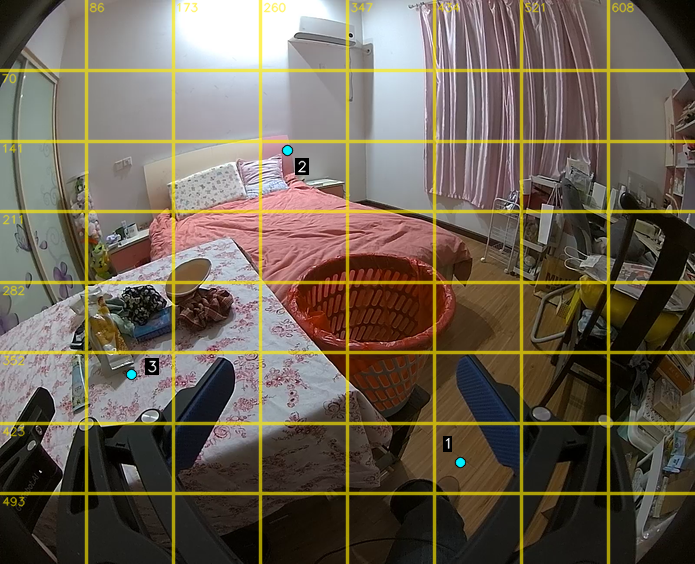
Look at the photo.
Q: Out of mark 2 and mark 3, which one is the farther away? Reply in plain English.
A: Mark 2 lies farther out.
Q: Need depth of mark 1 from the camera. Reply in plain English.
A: I'd say 29.4 inches.
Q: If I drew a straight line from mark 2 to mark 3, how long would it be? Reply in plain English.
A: It's about 105.0 inches.
